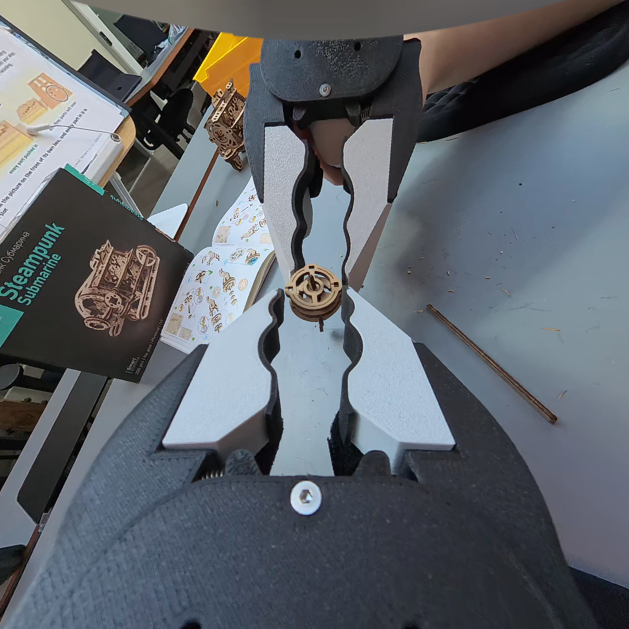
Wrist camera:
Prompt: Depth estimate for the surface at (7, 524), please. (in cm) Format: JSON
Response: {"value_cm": 35.4}

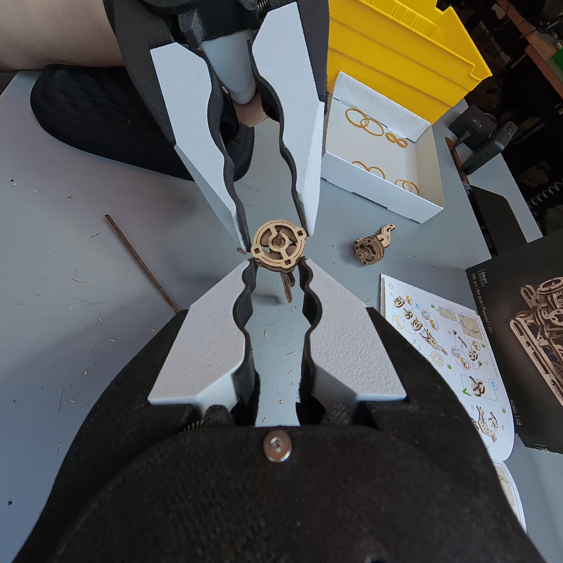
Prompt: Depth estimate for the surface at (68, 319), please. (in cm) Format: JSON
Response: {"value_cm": 15.6}

